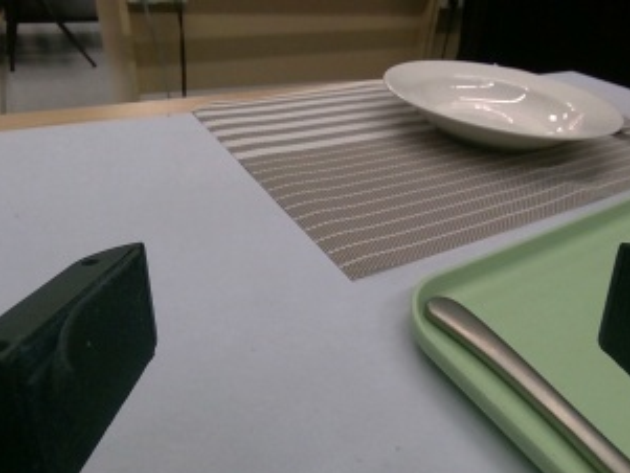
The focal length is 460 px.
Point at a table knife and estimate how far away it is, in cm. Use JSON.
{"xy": [532, 386], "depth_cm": 17.8}
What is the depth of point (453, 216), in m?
0.297
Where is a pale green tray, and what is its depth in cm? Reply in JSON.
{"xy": [555, 283], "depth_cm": 24.3}
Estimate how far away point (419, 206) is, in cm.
30.5
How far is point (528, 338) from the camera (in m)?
0.208
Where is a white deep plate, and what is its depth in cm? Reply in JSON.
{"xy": [501, 99], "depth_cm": 47.5}
